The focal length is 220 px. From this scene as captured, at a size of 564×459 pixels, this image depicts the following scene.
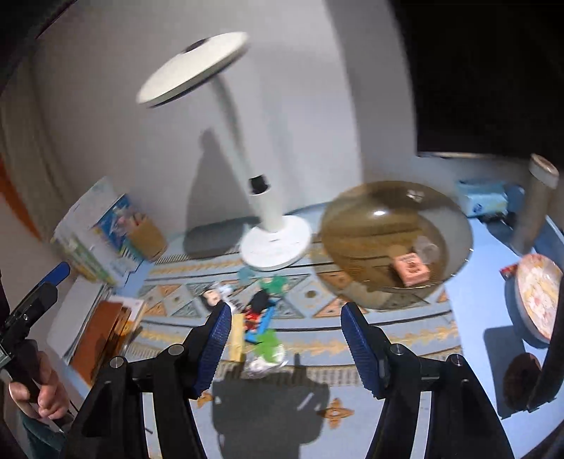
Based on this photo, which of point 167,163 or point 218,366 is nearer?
point 218,366

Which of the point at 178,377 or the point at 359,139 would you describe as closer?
the point at 178,377

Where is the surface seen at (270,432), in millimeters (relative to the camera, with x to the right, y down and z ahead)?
(-19, 238, 211)

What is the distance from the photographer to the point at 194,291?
441mm

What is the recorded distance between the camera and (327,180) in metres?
0.458

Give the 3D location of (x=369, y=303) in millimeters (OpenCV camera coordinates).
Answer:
(132, 83, 311)

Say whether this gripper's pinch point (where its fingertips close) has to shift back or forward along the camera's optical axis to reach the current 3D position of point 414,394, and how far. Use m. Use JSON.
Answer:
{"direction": "back", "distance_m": 0.080}

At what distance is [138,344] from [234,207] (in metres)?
0.412

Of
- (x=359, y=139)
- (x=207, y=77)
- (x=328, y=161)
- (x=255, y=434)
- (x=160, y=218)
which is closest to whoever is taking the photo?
(x=207, y=77)

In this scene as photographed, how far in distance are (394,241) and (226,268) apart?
0.353 meters

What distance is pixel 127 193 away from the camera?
537mm

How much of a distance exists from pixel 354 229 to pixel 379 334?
1.167 ft

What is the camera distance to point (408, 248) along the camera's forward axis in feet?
1.174

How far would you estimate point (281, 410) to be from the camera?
23.2 cm

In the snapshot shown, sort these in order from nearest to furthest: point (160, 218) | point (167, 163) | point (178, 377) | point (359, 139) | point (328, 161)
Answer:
1. point (178, 377)
2. point (359, 139)
3. point (328, 161)
4. point (167, 163)
5. point (160, 218)

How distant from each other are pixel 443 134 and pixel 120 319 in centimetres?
75.4

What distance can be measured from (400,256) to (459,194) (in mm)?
249

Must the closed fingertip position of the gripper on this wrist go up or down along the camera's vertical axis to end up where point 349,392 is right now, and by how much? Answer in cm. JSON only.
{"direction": "down", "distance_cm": 14.5}

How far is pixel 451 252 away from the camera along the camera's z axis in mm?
300

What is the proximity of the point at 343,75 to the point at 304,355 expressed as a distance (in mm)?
475

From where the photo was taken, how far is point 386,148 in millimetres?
379

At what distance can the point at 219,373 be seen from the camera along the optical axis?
0.291 metres

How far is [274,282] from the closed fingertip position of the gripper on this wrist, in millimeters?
240

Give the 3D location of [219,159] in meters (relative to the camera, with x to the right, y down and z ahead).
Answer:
(-0.147, -0.206, 0.450)

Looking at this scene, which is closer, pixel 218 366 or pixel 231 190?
pixel 218 366

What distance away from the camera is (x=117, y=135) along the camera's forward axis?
39.8cm

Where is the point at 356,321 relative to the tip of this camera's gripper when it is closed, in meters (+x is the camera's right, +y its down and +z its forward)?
(0.034, -0.003, -0.033)
